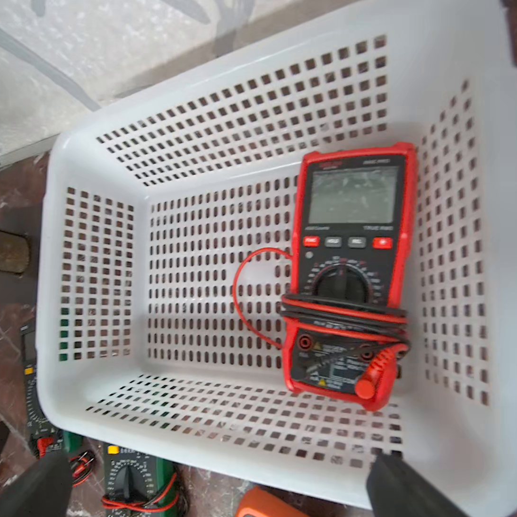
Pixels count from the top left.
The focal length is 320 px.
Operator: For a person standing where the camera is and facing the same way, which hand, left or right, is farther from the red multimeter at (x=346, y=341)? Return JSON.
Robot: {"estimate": "left"}
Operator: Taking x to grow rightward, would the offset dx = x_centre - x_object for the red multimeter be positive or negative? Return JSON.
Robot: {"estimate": "negative"}
